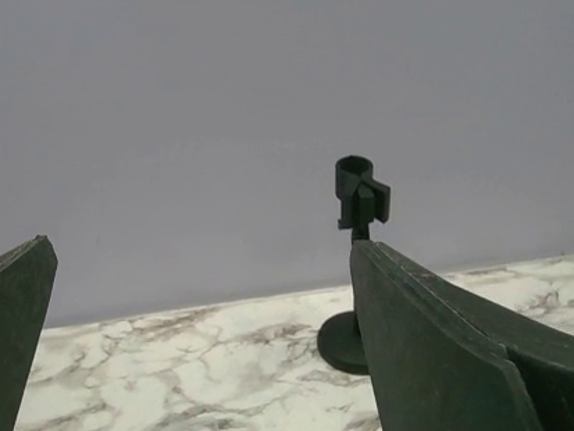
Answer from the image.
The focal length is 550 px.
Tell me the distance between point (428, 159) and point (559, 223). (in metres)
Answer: 0.254 metres
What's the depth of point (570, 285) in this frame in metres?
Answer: 0.825 metres
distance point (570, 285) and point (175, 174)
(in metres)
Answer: 0.583 metres
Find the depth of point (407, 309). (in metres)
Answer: 0.107 metres
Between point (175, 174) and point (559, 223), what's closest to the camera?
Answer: point (175, 174)
